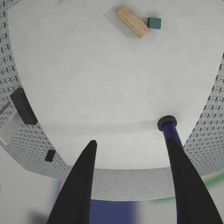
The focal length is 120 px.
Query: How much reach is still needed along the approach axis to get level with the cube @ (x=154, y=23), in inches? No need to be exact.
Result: 11 inches
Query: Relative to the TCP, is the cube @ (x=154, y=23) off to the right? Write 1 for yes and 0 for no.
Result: 1
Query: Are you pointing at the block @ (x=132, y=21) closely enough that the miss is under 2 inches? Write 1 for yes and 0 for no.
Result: 0
